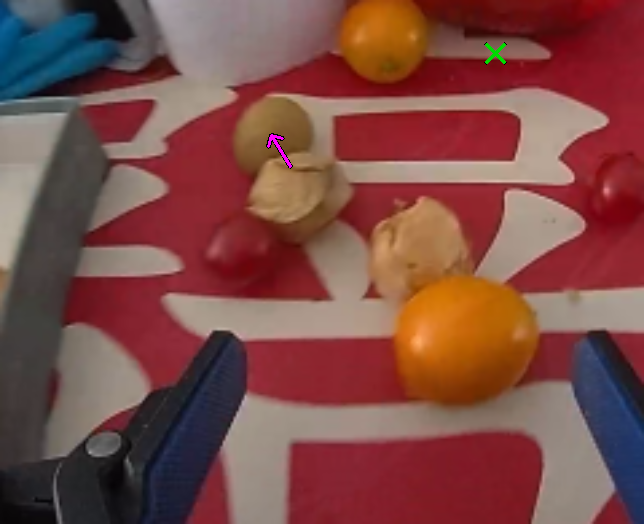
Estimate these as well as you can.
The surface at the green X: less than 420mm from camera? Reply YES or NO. YES.
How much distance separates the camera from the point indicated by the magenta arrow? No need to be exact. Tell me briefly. Looks like 159mm.
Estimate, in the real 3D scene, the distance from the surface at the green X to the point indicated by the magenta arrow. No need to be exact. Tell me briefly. 106mm
